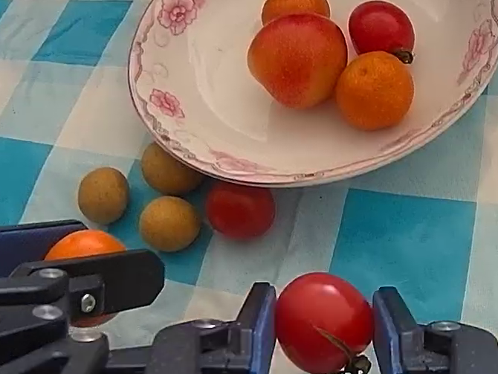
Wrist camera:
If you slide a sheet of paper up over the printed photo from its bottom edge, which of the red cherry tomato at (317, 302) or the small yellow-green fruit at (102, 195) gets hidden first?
The red cherry tomato.
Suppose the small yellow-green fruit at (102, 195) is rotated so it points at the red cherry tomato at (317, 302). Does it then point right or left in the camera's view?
Right.
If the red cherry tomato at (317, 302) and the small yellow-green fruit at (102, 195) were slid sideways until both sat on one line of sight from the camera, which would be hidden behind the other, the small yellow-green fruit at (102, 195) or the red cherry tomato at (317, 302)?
The small yellow-green fruit.
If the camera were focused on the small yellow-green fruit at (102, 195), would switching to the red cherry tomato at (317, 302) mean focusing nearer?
Yes.
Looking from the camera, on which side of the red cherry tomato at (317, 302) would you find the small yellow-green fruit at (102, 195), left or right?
Left.
